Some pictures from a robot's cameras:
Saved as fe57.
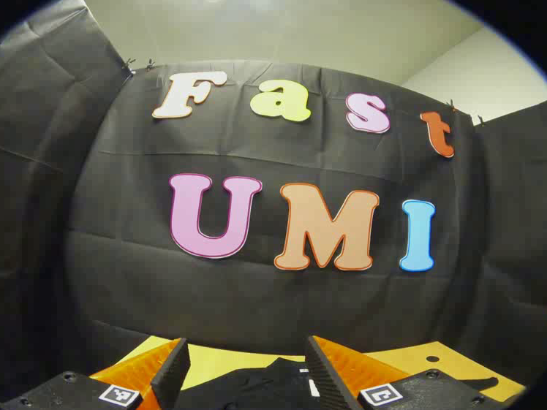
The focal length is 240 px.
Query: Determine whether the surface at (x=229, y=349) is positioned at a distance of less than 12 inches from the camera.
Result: no
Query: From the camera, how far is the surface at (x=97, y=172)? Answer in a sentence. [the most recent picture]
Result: The surface at (x=97, y=172) lies at roughly 28 inches from the camera.
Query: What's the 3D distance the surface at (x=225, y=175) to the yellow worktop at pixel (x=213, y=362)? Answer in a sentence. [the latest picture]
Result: The 3D distance between the surface at (x=225, y=175) and the yellow worktop at pixel (x=213, y=362) comes to 26 inches.
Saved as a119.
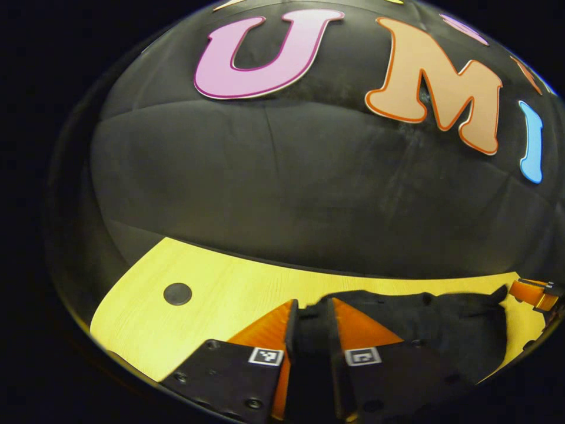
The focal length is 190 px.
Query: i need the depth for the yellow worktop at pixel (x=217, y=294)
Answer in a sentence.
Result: Measured from the camera, the yellow worktop at pixel (x=217, y=294) is 10 inches away.
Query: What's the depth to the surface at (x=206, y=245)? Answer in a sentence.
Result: The surface at (x=206, y=245) appears at a camera distance of 15 inches.
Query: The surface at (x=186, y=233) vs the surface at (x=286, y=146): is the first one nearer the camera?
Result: no
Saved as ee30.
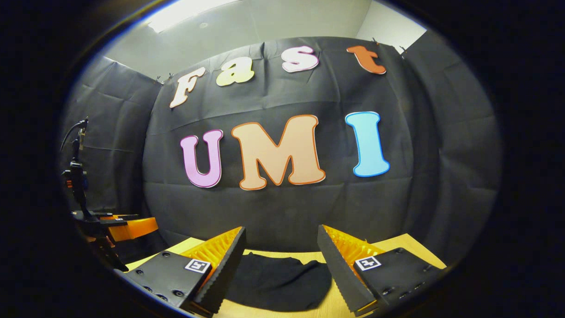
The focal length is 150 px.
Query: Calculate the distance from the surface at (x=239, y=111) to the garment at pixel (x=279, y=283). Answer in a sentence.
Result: The distance from the surface at (x=239, y=111) to the garment at pixel (x=279, y=283) is 30 inches.
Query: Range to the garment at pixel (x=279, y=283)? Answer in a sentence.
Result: The depth at the garment at pixel (x=279, y=283) is 12 inches.
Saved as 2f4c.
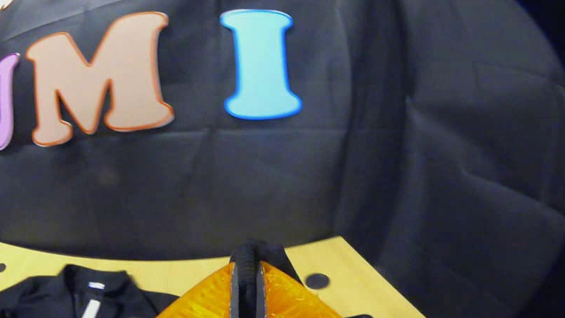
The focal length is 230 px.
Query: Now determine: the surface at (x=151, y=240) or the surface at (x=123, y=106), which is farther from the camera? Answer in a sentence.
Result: Ranking the surface at (x=151, y=240) and the surface at (x=123, y=106) by depth, the farther comes out as the surface at (x=151, y=240).
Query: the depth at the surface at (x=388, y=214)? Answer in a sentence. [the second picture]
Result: Looking through the camera, the surface at (x=388, y=214) is about 12 inches away.
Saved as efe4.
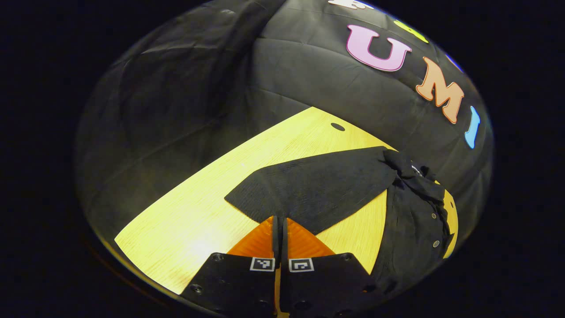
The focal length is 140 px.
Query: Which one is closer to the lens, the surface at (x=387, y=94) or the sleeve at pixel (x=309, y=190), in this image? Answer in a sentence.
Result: Of the surface at (x=387, y=94) and the sleeve at pixel (x=309, y=190), the shallower in depth is the sleeve at pixel (x=309, y=190).
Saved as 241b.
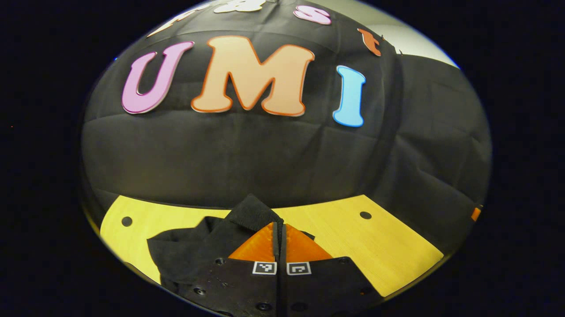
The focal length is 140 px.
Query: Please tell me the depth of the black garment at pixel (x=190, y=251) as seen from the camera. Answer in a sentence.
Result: Along the camera's viewing axis, the black garment at pixel (x=190, y=251) is 8 inches out.
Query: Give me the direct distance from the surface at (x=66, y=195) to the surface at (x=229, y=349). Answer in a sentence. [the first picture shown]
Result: The surface at (x=229, y=349) lies at a distance from the surface at (x=66, y=195) of about 34 inches.
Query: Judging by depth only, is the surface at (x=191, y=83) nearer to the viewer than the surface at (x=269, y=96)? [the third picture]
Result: no
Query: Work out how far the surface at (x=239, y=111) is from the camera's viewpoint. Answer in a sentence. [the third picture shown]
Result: Along the camera's viewing axis, the surface at (x=239, y=111) is 25 inches out.
